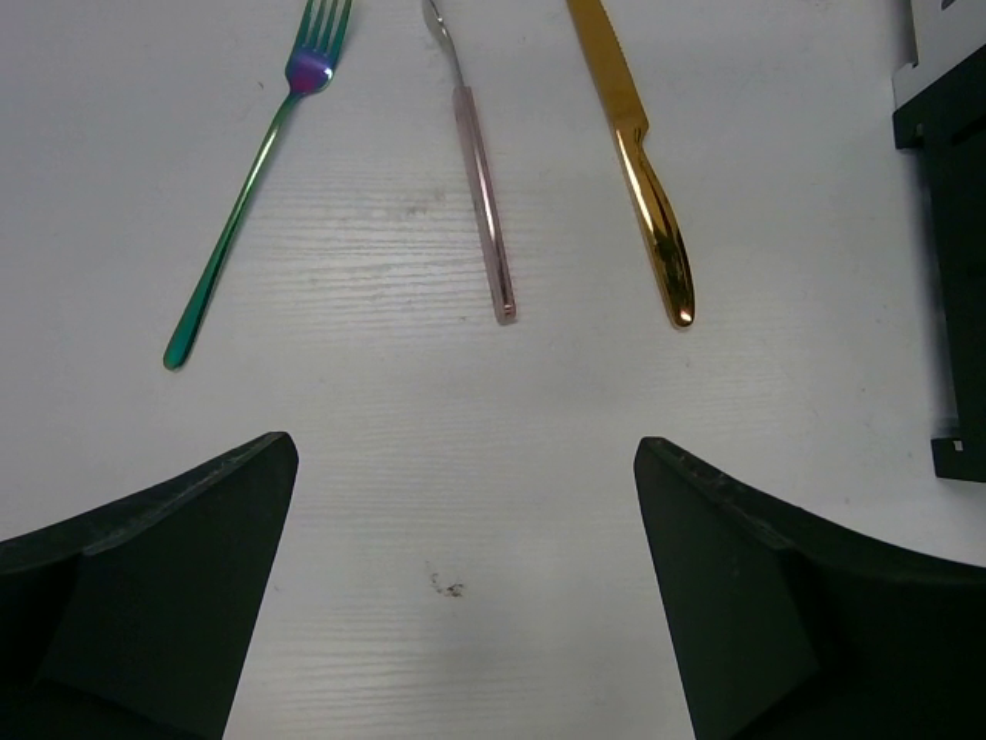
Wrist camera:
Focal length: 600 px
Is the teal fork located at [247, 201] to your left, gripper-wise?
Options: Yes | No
Yes

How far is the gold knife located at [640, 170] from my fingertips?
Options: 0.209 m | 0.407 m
0.209 m

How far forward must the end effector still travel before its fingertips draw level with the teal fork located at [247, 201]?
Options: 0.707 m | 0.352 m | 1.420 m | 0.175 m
0.175 m

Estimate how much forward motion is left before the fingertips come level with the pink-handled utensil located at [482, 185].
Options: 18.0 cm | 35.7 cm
18.0 cm

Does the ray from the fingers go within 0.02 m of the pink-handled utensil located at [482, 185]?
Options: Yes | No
No

